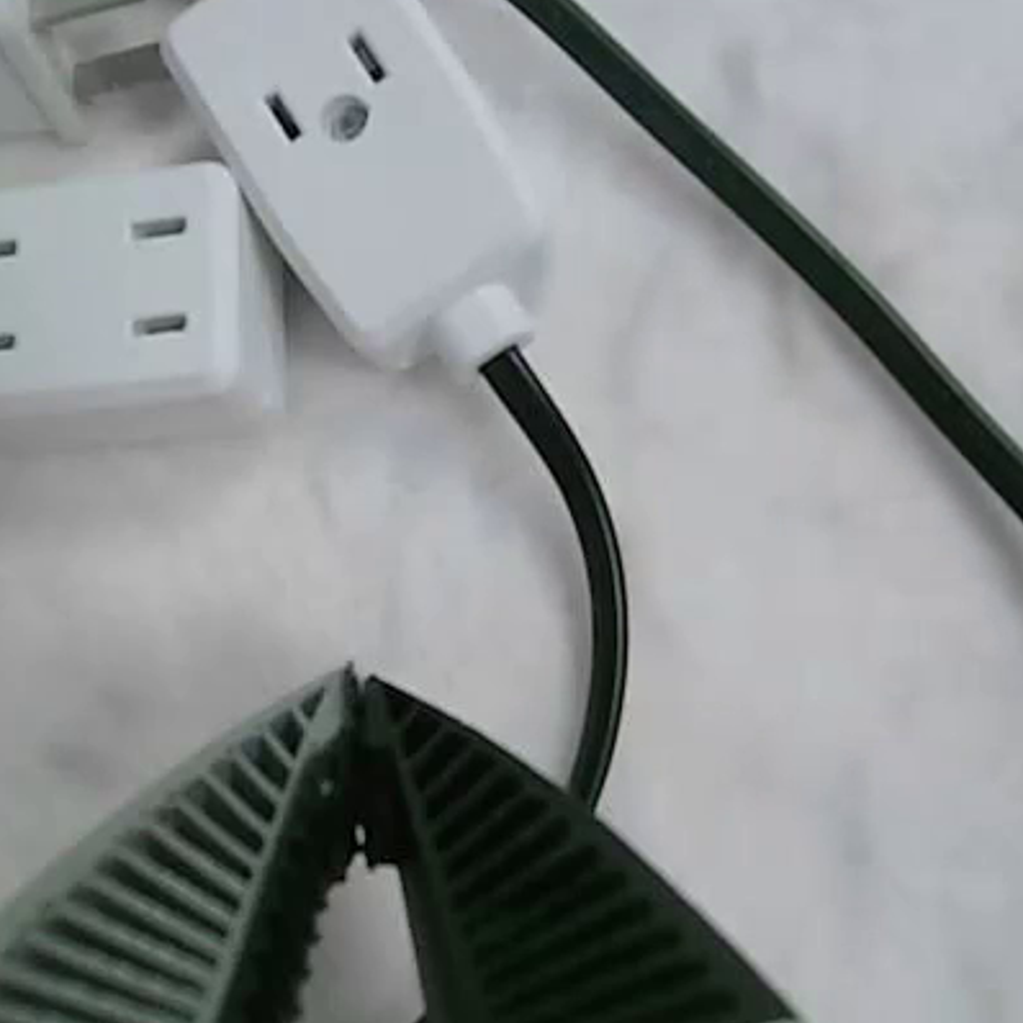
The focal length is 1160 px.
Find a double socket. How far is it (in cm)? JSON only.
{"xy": [80, 304], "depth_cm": 13.7}
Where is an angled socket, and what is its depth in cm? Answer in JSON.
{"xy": [353, 124], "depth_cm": 13.7}
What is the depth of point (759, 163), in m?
0.148
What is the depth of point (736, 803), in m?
0.134
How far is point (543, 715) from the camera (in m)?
0.140
